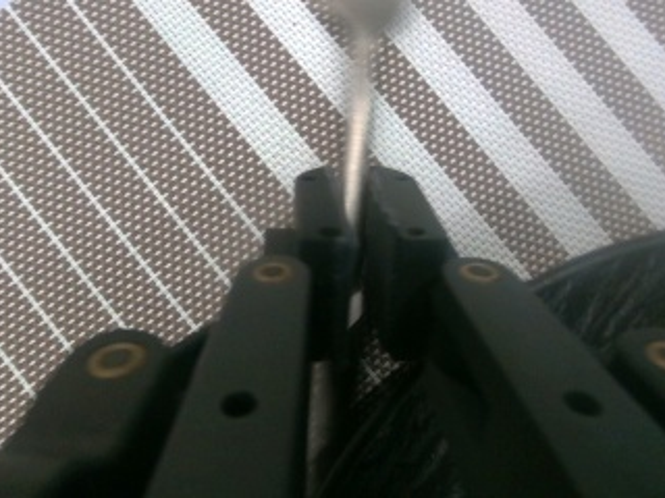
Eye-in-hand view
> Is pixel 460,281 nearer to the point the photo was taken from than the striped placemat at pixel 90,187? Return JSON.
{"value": true}
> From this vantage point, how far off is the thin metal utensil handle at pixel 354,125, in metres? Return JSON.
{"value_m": 0.112}
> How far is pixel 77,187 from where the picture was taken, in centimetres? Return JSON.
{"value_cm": 10.6}
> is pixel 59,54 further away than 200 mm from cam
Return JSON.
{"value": false}
